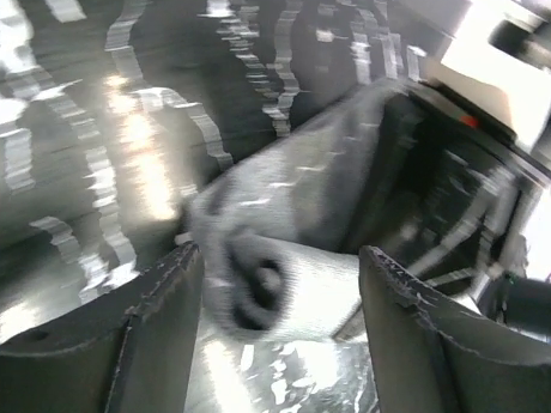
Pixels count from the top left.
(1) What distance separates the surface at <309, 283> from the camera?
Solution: ~20.5 cm.
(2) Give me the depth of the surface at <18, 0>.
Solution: ~13.9 cm.
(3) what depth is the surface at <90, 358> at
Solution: ~6.4 cm.
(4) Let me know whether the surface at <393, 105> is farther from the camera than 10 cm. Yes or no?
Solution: Yes.
